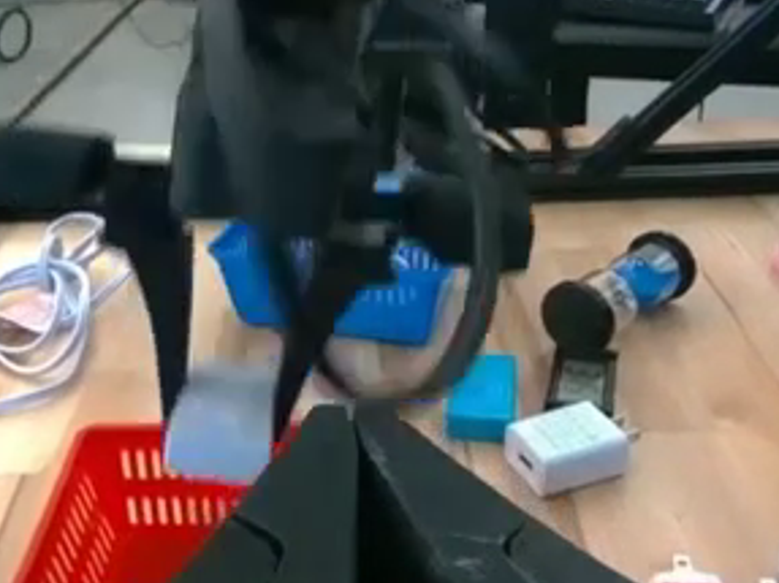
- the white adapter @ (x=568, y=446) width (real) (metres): 0.039
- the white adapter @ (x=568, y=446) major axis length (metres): 0.056
